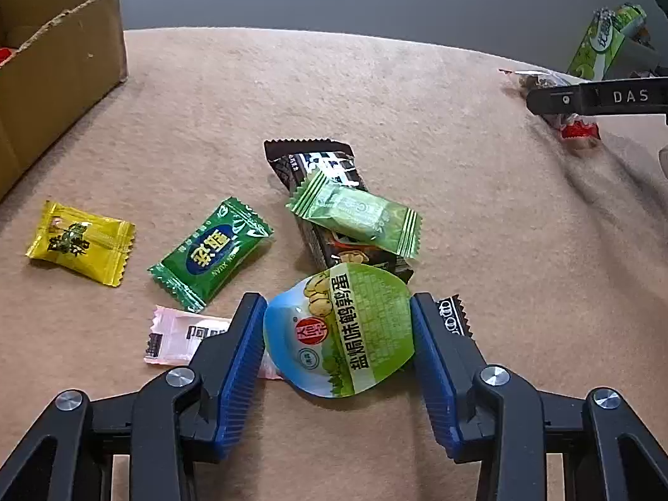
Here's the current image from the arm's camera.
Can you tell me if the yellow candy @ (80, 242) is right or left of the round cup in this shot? Left
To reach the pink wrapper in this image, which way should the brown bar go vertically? Down
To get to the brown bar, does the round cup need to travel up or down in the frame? Up
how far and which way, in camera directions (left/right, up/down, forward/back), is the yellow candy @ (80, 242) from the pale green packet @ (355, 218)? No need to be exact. Left 106 millimetres, down 10 millimetres, back 8 millimetres
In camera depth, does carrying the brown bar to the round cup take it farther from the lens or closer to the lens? Closer
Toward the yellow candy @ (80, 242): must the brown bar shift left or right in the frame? Left
